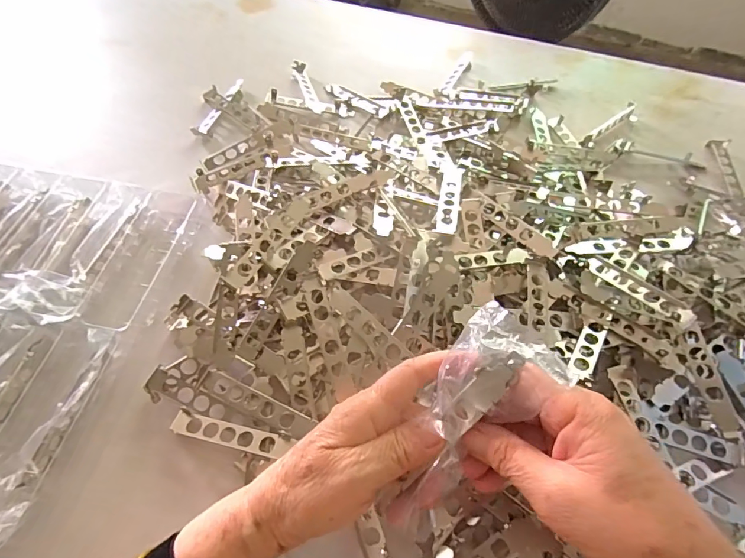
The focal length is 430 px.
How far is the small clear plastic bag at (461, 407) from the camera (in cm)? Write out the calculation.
Edge pixels: (387, 513), (558, 354)
True size ≈ 14.0 cm
Apparent size = √((558 − 387)² + (513 − 354)²) = 233 px
Depth = focal length × true size ÷ apparent size = 430 × 14.0 ÷ 233 = 25.8 cm
